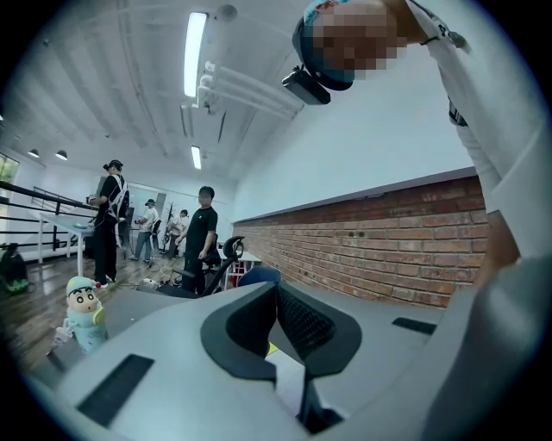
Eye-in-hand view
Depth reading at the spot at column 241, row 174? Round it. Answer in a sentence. Along the camera's viewing axis, the spot at column 241, row 174 is 4.7 m out.
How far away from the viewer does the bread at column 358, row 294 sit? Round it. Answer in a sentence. No bread in view, so I can't say.
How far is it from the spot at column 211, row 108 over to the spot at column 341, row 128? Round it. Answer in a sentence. The direct distance between the spot at column 211, row 108 and the spot at column 341, row 128 works out to 2.1 m.
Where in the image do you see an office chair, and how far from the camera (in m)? column 228, row 254, 0.9 m
